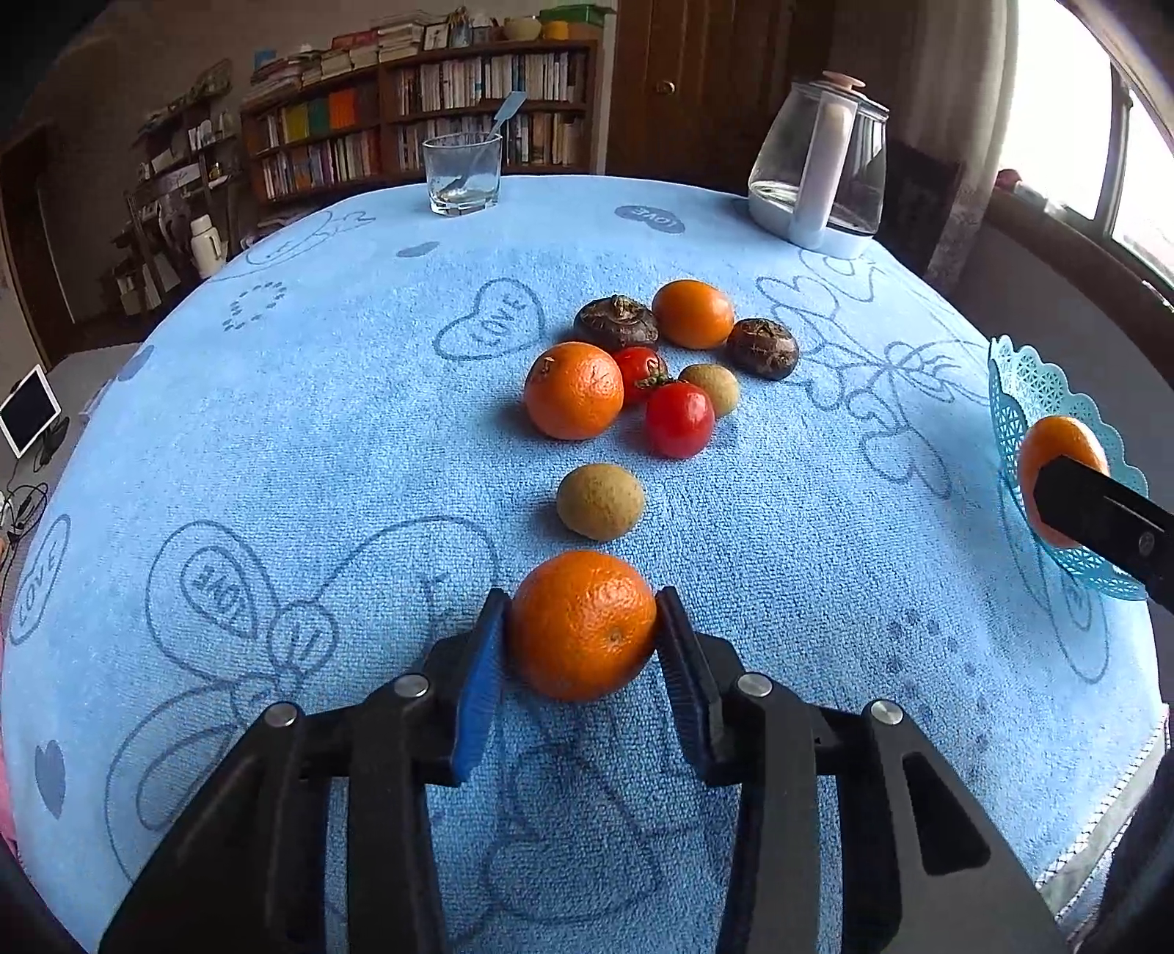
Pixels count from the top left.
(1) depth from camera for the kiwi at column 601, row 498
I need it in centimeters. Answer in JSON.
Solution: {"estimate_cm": 14}
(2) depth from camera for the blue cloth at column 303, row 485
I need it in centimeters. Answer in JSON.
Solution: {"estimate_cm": 15}
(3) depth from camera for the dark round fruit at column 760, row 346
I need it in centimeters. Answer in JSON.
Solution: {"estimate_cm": 21}
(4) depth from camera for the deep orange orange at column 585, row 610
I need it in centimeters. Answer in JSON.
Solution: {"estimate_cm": 10}
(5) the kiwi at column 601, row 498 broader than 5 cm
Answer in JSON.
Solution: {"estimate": false}
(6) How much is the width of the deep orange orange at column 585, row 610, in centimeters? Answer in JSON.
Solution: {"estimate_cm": 4}
